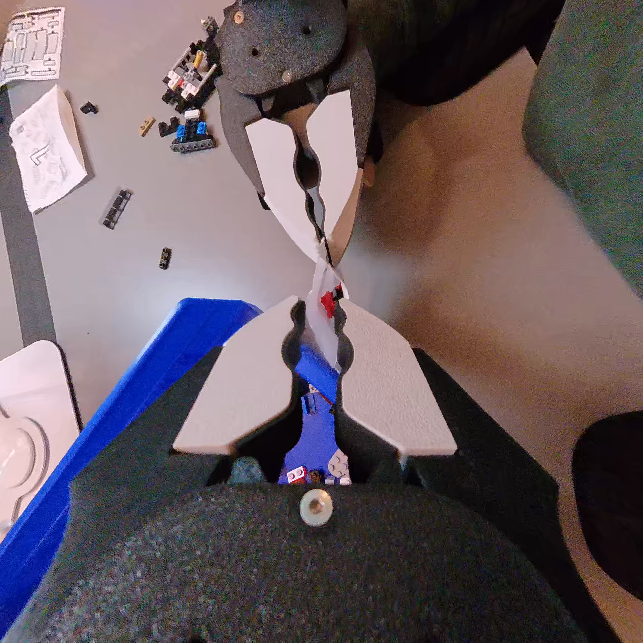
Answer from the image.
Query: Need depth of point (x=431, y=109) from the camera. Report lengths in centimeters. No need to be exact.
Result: Point (x=431, y=109) sits about 26 cm away.
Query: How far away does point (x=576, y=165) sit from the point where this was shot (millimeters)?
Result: Depth: 205 mm.
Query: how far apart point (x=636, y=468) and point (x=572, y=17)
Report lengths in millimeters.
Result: About 307 mm.
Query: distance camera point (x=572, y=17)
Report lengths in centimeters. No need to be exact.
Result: It's roughly 18 cm from the lens.
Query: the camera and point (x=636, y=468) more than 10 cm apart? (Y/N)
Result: Y
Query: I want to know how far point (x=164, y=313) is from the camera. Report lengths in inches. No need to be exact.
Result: It's roughly 11 in from the lens.
